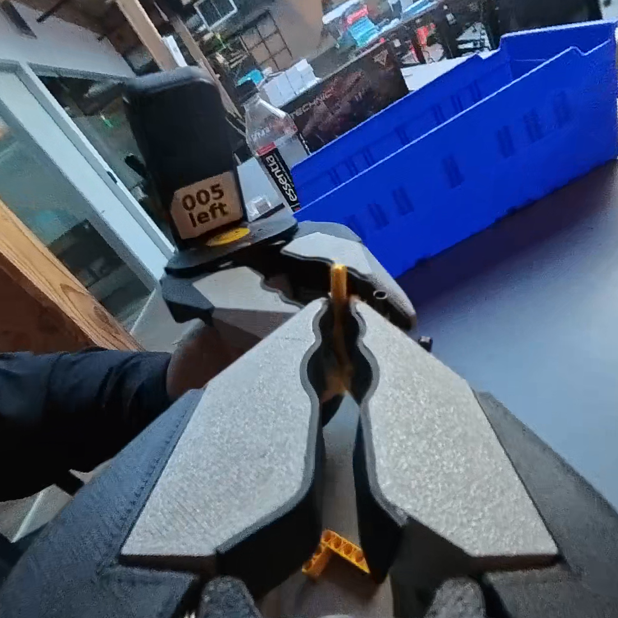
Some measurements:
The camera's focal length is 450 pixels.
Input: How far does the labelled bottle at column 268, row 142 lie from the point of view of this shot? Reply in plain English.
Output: The distance between the lens and the labelled bottle at column 268, row 142 is 63.8 centimetres.
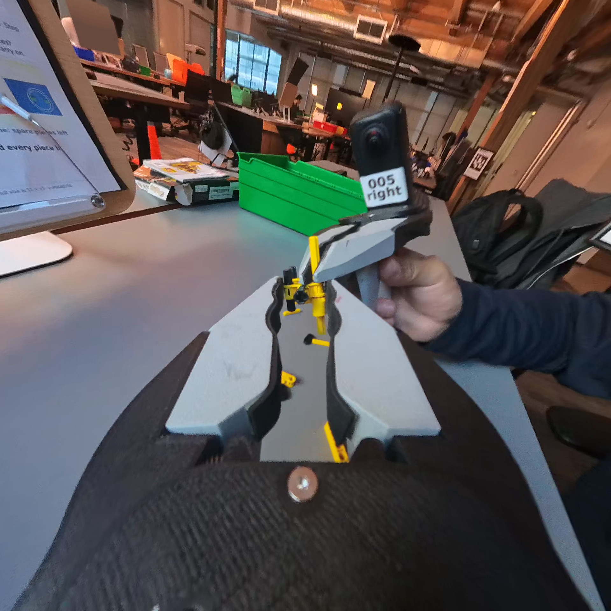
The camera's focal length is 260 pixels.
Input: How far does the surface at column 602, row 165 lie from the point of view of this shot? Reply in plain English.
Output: The distance between the lens and the surface at column 602, row 165 is 371.5 centimetres.
